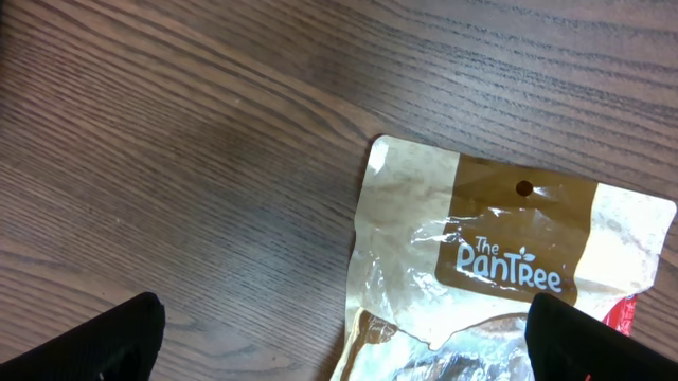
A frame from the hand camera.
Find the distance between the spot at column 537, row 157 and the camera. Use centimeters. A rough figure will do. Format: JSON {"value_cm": 18}
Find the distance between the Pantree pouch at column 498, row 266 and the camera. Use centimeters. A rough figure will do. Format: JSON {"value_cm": 17}
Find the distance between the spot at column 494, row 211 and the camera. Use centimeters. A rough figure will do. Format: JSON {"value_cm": 17}
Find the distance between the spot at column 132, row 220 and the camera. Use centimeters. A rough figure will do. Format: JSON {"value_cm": 20}
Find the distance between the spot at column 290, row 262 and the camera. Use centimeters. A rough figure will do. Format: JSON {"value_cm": 20}
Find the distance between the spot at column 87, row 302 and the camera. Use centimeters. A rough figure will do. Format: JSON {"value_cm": 22}
